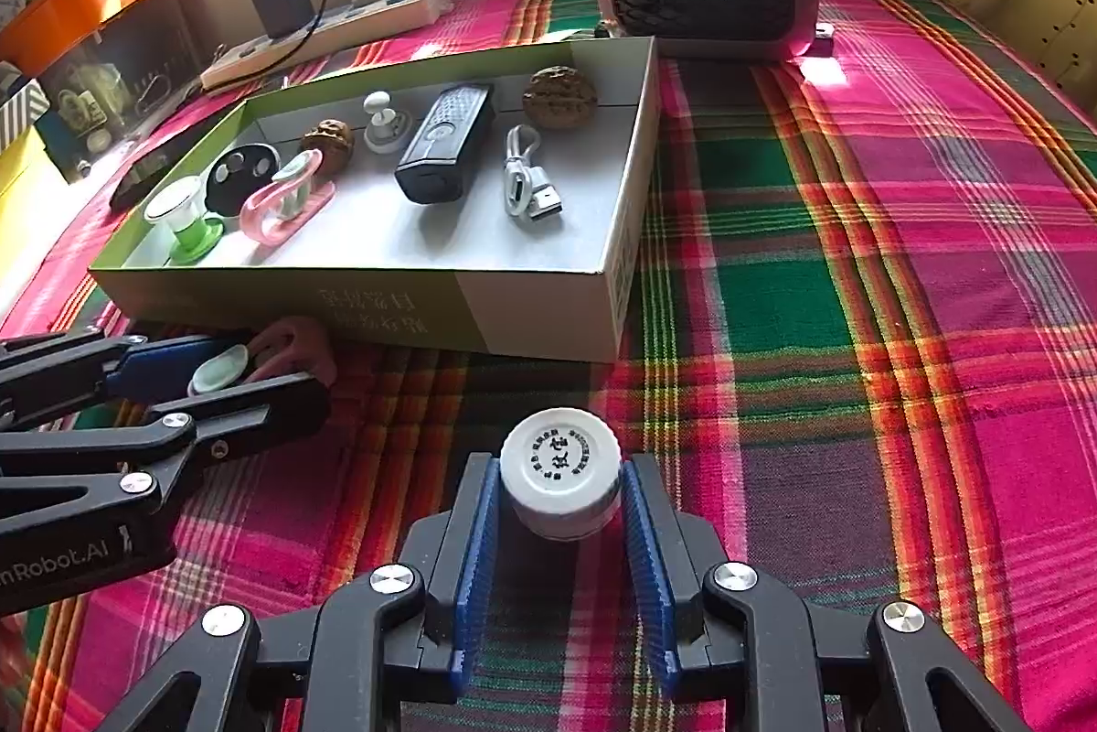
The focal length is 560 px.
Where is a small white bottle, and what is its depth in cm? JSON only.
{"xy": [560, 471], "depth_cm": 11.8}
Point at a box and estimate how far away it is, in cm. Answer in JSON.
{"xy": [540, 320], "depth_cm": 14.6}
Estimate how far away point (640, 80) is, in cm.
23.1
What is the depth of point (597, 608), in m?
0.11
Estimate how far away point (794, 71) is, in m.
0.25
